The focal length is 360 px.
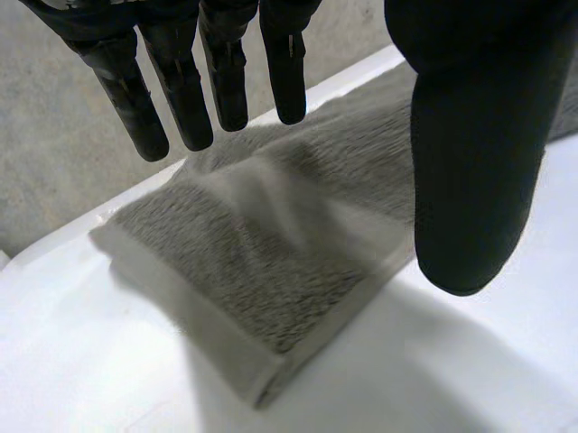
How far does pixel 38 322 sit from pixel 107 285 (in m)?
0.063

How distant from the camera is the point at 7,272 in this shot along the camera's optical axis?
0.475m

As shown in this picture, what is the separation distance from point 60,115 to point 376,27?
60.1cm

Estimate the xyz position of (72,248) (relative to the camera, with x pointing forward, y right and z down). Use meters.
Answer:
(0.412, -0.254, 0.034)

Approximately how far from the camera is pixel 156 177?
1.992ft

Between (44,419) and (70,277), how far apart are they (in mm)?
186

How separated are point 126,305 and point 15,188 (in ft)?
1.554

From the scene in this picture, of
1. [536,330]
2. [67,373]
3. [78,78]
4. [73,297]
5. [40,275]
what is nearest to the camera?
[536,330]

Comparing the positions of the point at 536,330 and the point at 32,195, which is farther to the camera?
the point at 32,195

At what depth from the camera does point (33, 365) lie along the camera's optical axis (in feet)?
0.726

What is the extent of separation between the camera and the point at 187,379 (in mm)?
151

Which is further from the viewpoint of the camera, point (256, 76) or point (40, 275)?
point (256, 76)

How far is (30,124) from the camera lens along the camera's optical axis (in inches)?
21.32

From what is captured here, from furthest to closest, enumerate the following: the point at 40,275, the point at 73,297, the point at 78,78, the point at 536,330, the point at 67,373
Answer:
the point at 78,78 > the point at 40,275 > the point at 73,297 > the point at 67,373 > the point at 536,330

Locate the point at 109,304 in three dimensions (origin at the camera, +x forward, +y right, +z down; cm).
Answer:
(24.4, -12.5, 5.9)

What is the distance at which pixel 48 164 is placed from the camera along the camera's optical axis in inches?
22.26

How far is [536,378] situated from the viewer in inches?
4.00

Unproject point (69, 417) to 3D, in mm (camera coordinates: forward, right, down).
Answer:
(164, -102, 92)

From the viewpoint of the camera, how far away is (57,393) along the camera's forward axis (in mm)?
184

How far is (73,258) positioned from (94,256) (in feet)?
0.149

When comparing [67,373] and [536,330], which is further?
[67,373]

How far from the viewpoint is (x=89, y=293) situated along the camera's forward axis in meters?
0.278

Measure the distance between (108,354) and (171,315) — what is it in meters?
0.040
